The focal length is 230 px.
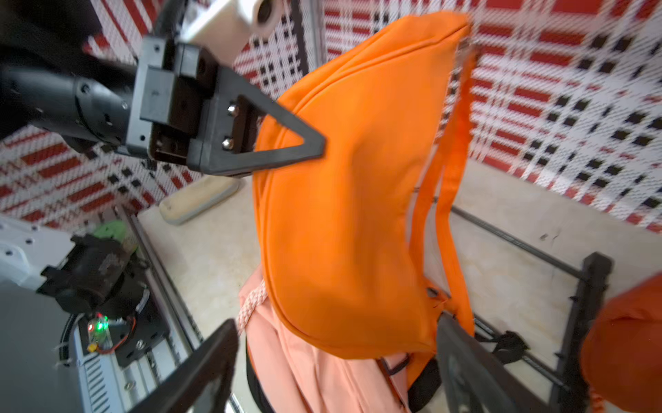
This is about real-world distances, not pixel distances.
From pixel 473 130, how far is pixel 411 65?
0.57 metres

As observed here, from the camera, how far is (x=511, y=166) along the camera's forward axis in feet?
2.02

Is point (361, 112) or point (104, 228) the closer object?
point (361, 112)

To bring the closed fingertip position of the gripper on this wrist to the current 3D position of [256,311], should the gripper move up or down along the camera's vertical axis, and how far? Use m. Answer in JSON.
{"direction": "down", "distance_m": 0.095}

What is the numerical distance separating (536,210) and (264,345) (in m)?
0.60

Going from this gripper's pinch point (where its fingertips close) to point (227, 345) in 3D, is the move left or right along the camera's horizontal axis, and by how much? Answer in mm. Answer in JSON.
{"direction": "left", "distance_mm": 37}

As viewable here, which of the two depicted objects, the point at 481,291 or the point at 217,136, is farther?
the point at 481,291

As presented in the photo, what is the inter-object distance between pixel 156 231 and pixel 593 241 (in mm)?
916

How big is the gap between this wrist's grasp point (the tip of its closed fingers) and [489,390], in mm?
54

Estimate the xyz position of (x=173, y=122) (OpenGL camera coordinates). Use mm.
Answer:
(-90, 43, -130)

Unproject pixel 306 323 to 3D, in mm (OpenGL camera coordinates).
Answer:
(-22, -90, -185)

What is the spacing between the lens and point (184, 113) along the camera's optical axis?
13.7cm

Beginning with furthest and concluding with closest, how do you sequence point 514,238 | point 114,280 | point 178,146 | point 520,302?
1. point 514,238
2. point 520,302
3. point 114,280
4. point 178,146

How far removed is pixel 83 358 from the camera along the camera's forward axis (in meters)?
0.36

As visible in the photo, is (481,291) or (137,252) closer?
(481,291)

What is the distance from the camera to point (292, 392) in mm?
276

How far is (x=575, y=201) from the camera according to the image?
544 mm

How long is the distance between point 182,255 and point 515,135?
0.81 meters

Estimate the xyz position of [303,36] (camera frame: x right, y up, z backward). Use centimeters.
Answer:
(-9.8, 52.0, -77.5)

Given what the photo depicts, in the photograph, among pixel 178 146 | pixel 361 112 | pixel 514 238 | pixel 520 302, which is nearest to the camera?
pixel 178 146

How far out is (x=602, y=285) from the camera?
0.37m

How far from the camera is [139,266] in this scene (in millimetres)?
459

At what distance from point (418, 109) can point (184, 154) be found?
17.4 centimetres

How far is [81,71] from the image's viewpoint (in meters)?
0.15

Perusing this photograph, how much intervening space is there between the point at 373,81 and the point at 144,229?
1.990 ft

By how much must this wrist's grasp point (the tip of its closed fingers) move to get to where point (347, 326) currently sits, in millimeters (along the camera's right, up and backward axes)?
(12, -46, -99)

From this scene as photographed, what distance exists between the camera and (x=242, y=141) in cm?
16.6
